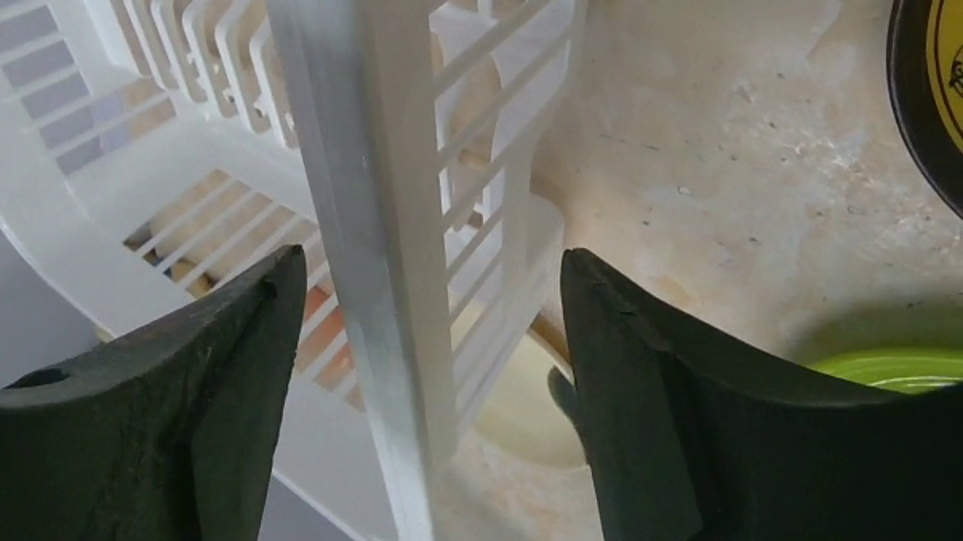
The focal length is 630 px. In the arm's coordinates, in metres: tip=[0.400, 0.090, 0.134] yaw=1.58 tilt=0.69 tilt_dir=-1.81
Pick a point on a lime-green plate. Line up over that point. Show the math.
Lime-green plate: pixel (911, 372)
Going straight down, the gripper lands at: (435, 263)
Offset right in the picture ≈ 0.114 m
Offset up in the picture ≈ -0.065 m
Picture right, in the arm's axes = (cos(yaw), sin(yaw)) = (cos(1.58), sin(1.58)) = (-0.009, 1.000)
Picture up, in the arm's axes = (-sin(yaw), cos(yaw)) = (-1.000, -0.009)
Move = offset right · picture right + offset up · picture up = 0.114 · (-0.009, 1.000) + (-0.065) · (-1.000, -0.009) = (0.064, 0.115) m
Goal = tip + move = (0.400, 0.090) + (0.064, 0.115) = (0.464, 0.205) m
Distance to move = √(0.064² + 0.115²) = 0.132 m
Lined up to begin with (within 0.02 m)? 0.132 ≥ 0.02, so no
